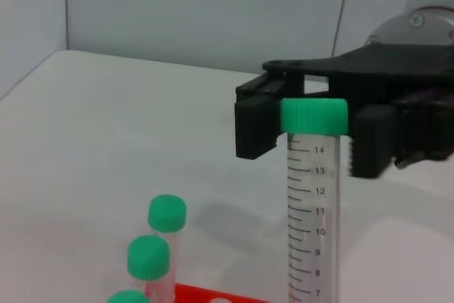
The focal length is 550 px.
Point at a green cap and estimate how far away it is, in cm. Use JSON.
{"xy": [167, 208], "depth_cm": 29.5}
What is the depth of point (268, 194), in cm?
51.3
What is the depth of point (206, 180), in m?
0.524
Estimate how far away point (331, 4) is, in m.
0.725
